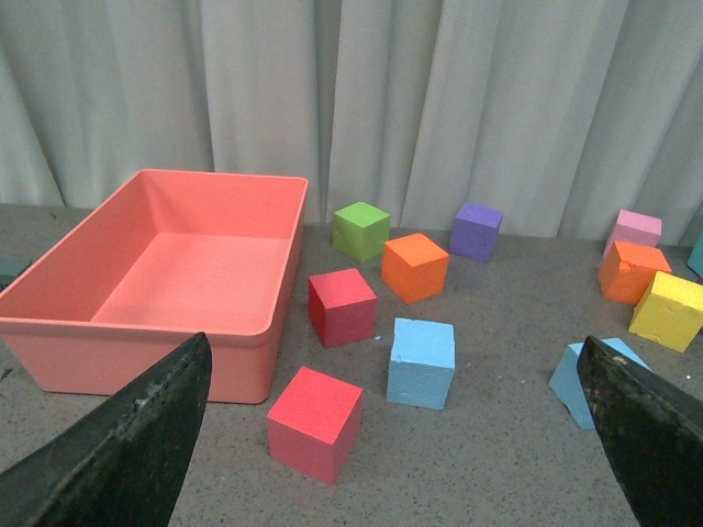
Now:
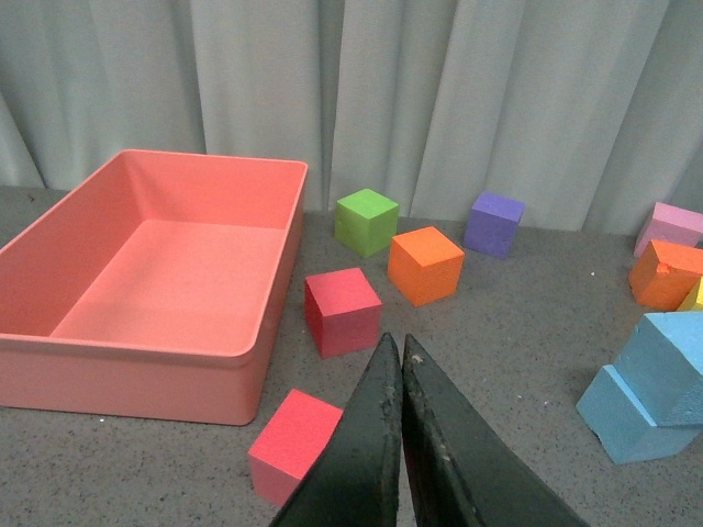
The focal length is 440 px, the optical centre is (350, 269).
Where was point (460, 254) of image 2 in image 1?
[446, 255]
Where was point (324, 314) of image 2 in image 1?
[327, 307]
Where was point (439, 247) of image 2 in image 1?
[427, 250]
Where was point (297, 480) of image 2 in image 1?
[310, 437]
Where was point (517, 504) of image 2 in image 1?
on the gripper
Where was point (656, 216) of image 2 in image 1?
[620, 222]
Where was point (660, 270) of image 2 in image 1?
[622, 267]
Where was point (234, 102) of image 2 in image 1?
[240, 126]
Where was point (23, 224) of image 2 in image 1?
[47, 238]
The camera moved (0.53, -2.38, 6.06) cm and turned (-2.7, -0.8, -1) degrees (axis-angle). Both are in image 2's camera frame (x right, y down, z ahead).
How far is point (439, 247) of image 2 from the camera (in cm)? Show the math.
Same point in image 1: (427, 250)
Lens distortion: small
With the camera's turn undone = (427, 250) rotated by (2.7, 0.8, 1) degrees = (434, 231)
Parallax in y = 231 − 247 = -16 px
Pixels from centre = 231 − 269 = -38 px
Depth = (focal length × move down − pixels from centre × move ahead) / parallax = (440 × (-2.38) − (-38) × 6.06) / (-16) = (-1047.2 − (-230.28)) / (-16) = -816.92 / (-16) = 51.1 cm
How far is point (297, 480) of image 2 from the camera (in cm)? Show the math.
Same point in image 1: (310, 437)
Lens distortion: small
With the camera's turn undone = (310, 437) rotated by (2.7, 0.8, 1) degrees = (314, 413)
Parallax in y = 413 − 480 = -67 px
Pixels from centre = 413 − 269 = 144 px
Depth = (focal length × move down − pixels from centre × move ahead) / parallax = (440 × (-2.38) − 144 × 6.06) / (-67) = (-1047.2 − 872.64) / (-67) = -1919.84 / (-67) = 28.7 cm
